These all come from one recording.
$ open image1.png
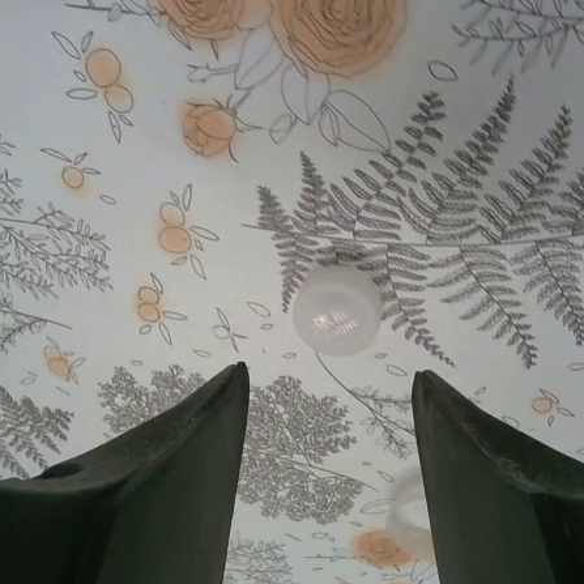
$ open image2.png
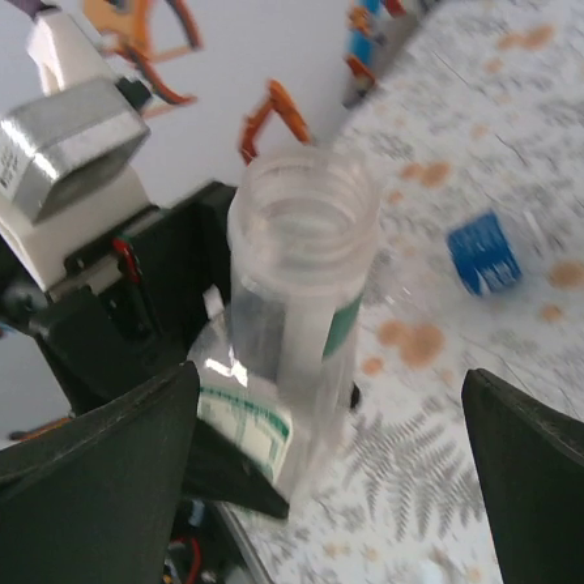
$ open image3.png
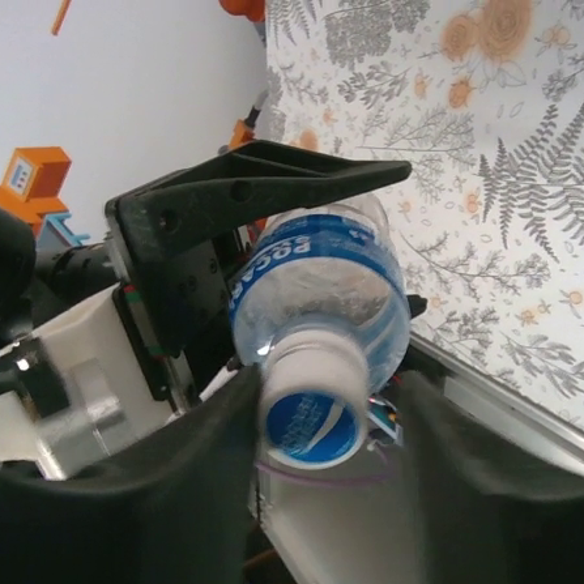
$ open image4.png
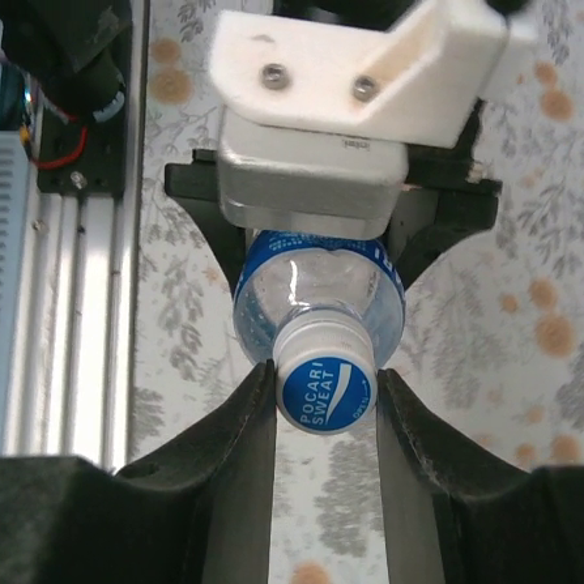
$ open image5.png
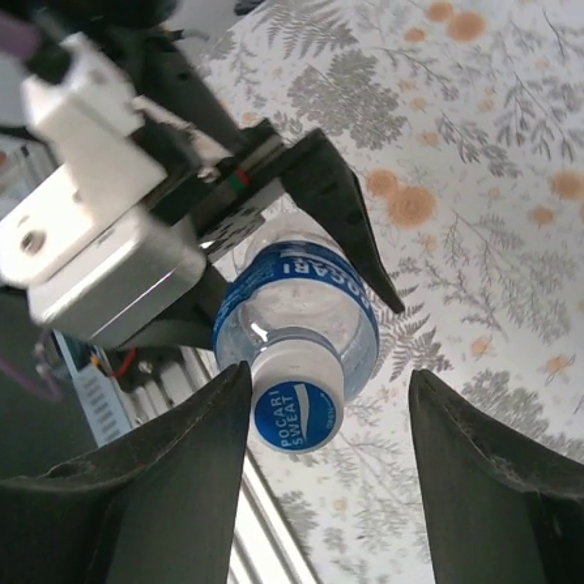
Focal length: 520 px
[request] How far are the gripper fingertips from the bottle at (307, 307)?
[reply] roughly 37 millimeters
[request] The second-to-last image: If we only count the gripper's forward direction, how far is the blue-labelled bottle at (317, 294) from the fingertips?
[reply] Roughly 32 millimeters ahead of the tips.
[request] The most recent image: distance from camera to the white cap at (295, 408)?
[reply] Estimated at 148 millimeters.
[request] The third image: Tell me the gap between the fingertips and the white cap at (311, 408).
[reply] Looks like 19 millimeters.
